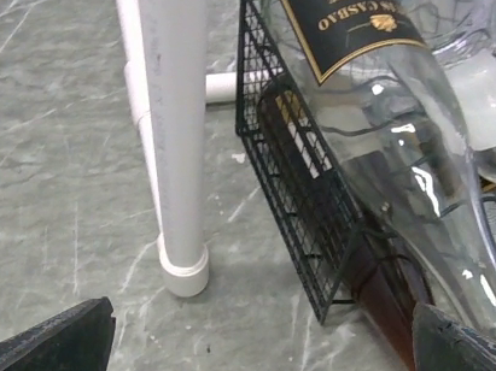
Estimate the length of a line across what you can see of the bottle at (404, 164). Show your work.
Real size ≈ 6.5 cm
Edge pixels: (351, 190), (462, 137)
Size in pixels = √((462 - 351)² + (190 - 137)²) = 123 px
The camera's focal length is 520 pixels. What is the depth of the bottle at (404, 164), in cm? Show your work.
Depth = focal length · real size / size in pixels = 520 · 6.5 / 123 = 27.5 cm
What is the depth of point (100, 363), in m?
0.139
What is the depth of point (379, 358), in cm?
39.0
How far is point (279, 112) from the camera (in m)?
0.384
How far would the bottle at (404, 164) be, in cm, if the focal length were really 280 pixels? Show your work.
Depth = focal length · real size / size in pixels = 280 · 6.5 / 123 = 14.8 cm
